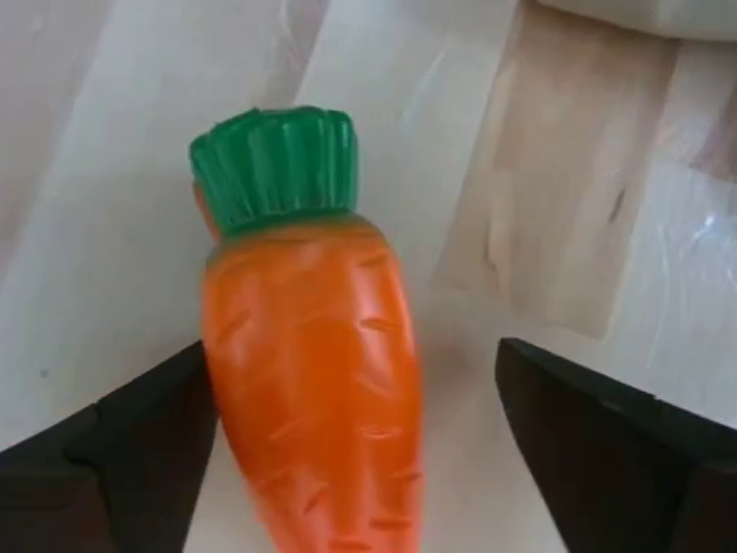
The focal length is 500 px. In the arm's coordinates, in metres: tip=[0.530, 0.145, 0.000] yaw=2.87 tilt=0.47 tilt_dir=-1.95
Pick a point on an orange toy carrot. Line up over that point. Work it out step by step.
Orange toy carrot: pixel (306, 369)
Where the gripper would land: (374, 361)
Error right in the picture ≈ -0.015 m
Error up in the picture ≈ 0.001 m
Picture right, in the arm's axes = (cos(yaw), sin(yaw)) = (cos(2.87), sin(2.87)) = (-0.963, 0.268)
Picture up, in the arm's axes = (-sin(yaw), cos(yaw)) = (-0.268, -0.963)
Move = error right × picture right + error up × picture up = -0.015 × (-0.963, 0.268) + 0.001 × (-0.268, -0.963) = (0.014, -0.005) m
Target = tip + move = (0.530, 0.145) + (0.014, -0.005) = (0.544, 0.140) m
Distance to move = √(0.014² + (-0.005)²) = 0.015 m
Lined up before moving (within 0.02 m)? 0.015 < 0.02, so yes
